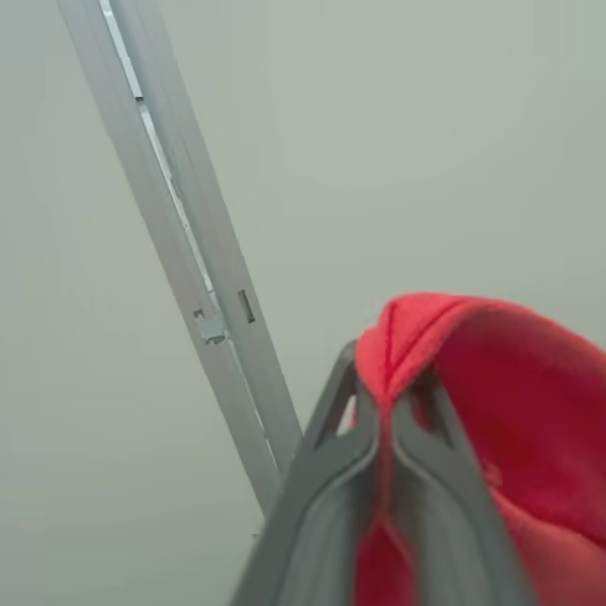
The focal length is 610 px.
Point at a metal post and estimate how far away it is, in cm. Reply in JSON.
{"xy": [167, 195], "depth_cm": 55.3}
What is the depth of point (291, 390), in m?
0.66
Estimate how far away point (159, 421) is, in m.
0.58
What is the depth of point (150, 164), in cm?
54.0
